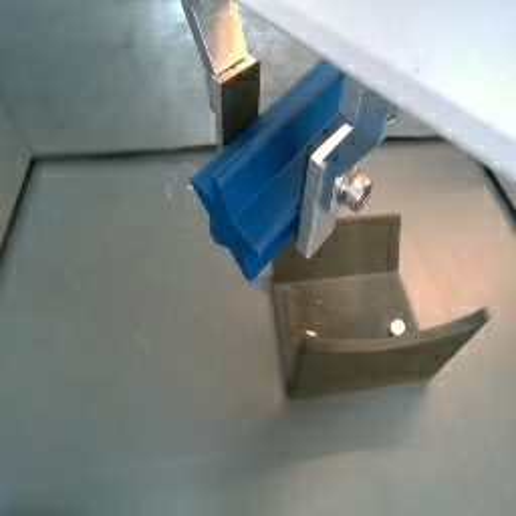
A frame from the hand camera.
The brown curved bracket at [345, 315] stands 7 cm high.
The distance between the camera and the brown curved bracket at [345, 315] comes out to 27 cm.
